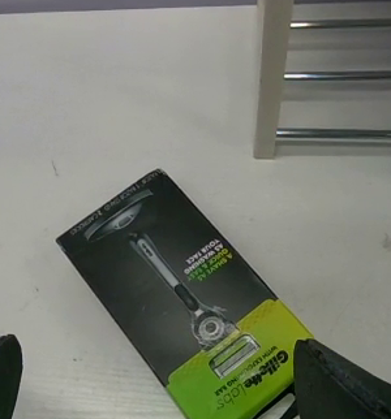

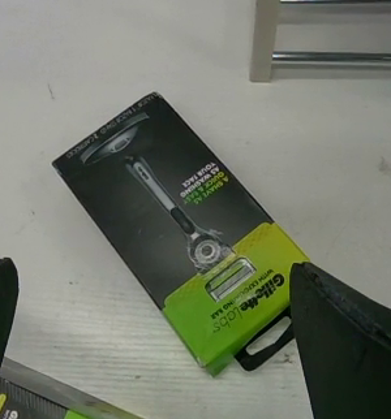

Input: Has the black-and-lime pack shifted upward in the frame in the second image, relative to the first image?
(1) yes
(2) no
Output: 1
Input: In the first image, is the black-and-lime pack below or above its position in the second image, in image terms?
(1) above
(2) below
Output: 2
